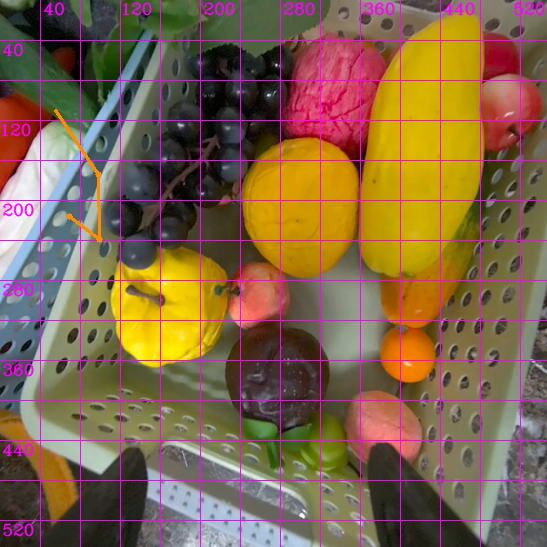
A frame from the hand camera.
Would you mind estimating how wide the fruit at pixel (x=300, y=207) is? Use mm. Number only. 62
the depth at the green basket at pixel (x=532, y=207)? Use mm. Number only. 162
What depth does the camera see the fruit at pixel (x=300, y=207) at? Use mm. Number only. 160
